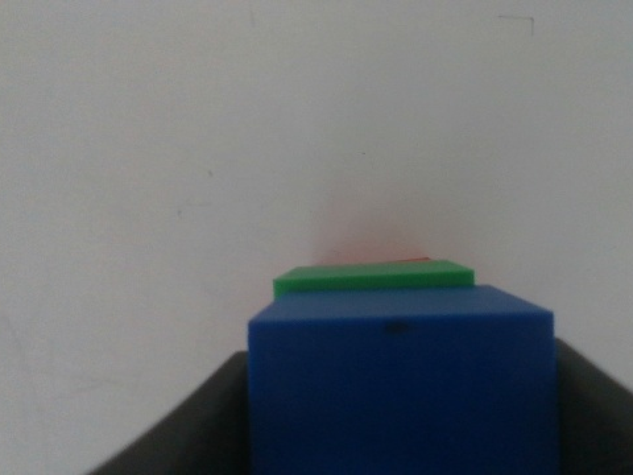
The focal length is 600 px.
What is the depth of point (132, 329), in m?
0.25
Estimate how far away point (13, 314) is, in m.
0.24
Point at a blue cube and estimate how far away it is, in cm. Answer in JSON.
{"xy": [400, 384], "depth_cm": 10.5}
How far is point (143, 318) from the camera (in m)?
0.24
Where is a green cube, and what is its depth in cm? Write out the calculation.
Pixel: (375, 279)
Edges: (273, 282), (474, 271)
Apparent size = sqrt((474 - 273)^2 + (282 - 271)^2) = 201 px
Real size ≈ 7.2 cm
Distance from the camera = focal length * real size / apparent size = 600 * 7.2 / 201 = 21.5 cm
